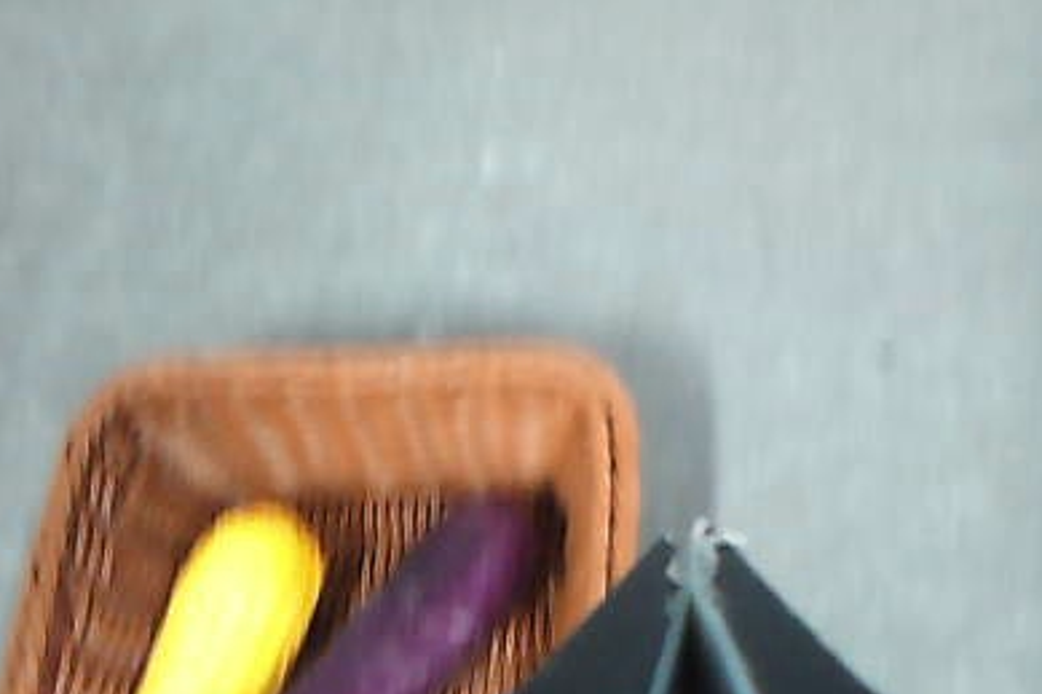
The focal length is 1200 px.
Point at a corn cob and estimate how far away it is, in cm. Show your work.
Pixel: (218, 641)
Edges: (156, 637), (282, 683)
Span in the image = sqrt((282 - 156)^2 + (683 - 637)^2) = 134 px
Real span: about 4.5 cm
Distance from the camera = focal length * real span / span in the image = 1200 * 4.5 / 134 = 40.3 cm
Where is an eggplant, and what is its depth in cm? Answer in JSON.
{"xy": [395, 641], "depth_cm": 37.4}
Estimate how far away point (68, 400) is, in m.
0.473
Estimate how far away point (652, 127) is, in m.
0.519
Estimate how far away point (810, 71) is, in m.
0.529
